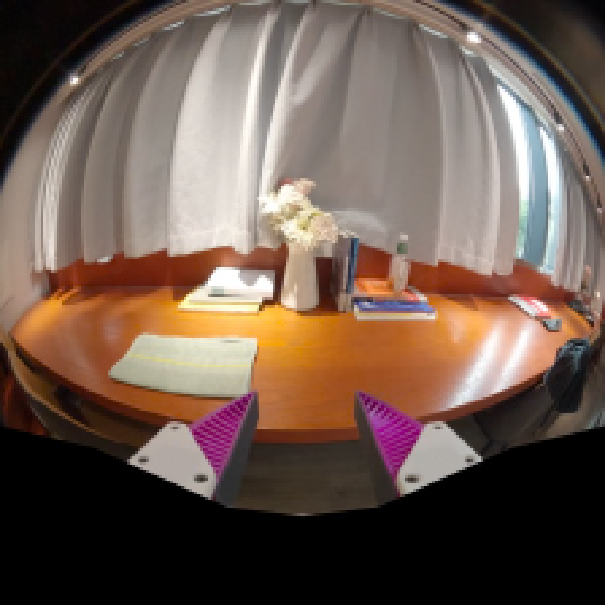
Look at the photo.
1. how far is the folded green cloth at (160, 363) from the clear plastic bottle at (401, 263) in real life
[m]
About 0.763 m
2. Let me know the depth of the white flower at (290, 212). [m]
About 0.617 m
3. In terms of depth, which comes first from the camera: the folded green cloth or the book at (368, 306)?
The folded green cloth
